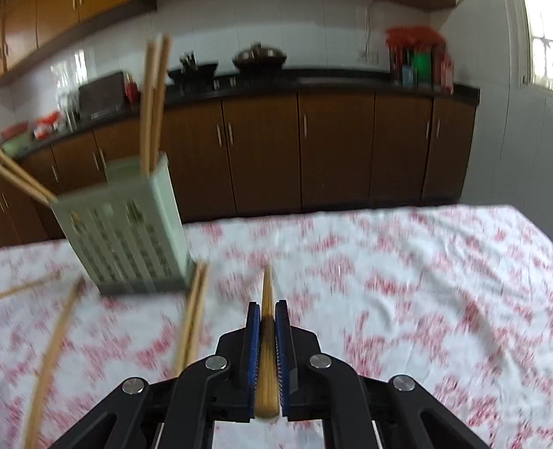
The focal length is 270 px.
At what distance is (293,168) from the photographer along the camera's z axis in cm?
144.1

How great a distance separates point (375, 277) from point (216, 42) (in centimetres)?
184.8

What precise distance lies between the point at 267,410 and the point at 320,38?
2009 mm

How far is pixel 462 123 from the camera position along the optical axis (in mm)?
1300

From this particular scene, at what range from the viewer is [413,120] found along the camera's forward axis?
130.6cm

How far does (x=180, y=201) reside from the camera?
1487mm

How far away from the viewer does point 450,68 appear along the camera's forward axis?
3.874 feet

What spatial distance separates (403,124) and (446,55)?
788 millimetres

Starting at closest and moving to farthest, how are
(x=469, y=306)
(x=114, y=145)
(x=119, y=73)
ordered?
1. (x=469, y=306)
2. (x=114, y=145)
3. (x=119, y=73)

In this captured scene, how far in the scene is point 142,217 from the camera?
0.753 feet

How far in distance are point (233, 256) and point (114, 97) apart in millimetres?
1897

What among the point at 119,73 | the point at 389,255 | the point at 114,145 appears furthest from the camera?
the point at 119,73

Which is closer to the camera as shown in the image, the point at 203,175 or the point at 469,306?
the point at 469,306

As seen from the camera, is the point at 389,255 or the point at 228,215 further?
the point at 228,215

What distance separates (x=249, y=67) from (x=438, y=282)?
1.478 m

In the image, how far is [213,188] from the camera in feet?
4.813

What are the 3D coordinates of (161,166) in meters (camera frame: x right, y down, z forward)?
(-0.105, -0.055, 0.228)

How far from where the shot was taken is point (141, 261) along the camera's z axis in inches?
10.21

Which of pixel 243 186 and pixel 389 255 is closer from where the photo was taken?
pixel 389 255

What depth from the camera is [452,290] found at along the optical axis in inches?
10.23

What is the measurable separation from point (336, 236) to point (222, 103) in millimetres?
1115

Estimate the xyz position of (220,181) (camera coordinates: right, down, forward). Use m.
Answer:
(-0.308, -0.238, 1.446)

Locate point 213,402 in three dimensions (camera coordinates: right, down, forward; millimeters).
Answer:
(-17, 47, 59)
